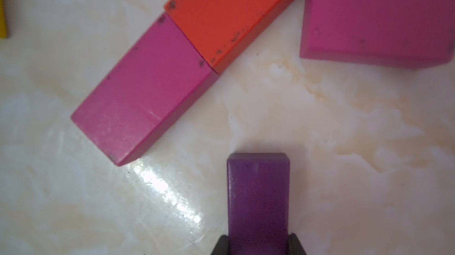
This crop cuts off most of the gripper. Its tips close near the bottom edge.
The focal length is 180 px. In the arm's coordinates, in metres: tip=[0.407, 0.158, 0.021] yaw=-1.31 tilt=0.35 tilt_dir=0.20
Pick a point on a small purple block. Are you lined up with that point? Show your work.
Small purple block: at (259, 172)
Spot straight below the gripper: (255, 245)
Error right in the picture ≈ 0.001 m
Error up in the picture ≈ 0.040 m
Picture right, in the arm's axes = (cos(yaw), sin(yaw)) = (cos(-1.31), sin(-1.31)) = (0.258, -0.966)
Picture up, in the arm's axes = (-sin(yaw), cos(yaw)) = (0.966, 0.258)
Move = error right × picture right + error up × picture up = 0.001 × (0.258, -0.966) + 0.040 × (0.966, 0.258) = (0.039, 0.009) m
New position = tip + move = (0.407, 0.158) + (0.039, 0.009) = (0.446, 0.167) m
Distance to move = √(0.039² + 0.009²) = 0.040 m
Lined up (within 0.02 m)? 0.040 ≥ 0.02, so no
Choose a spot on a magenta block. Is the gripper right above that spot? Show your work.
Magenta block: at (161, 76)
Spot straight below the gripper: (255, 245)
Error right in the picture ≈ -0.040 m
Error up in the picture ≈ 0.078 m
Picture right, in the arm's axes = (cos(yaw), sin(yaw)) = (cos(-1.31), sin(-1.31)) = (0.258, -0.966)
Picture up, in the arm's axes = (-sin(yaw), cos(yaw)) = (0.966, 0.258)
Move = error right × picture right + error up × picture up = -0.040 × (0.258, -0.966) + 0.078 × (0.966, 0.258) = (0.065, 0.059) m
New position = tip + move = (0.407, 0.158) + (0.065, 0.059) = (0.472, 0.217) m
Distance to move = √(0.065² + 0.059²) = 0.088 m
Lined up (within 0.02 m)? 0.088 ≥ 0.02, so no
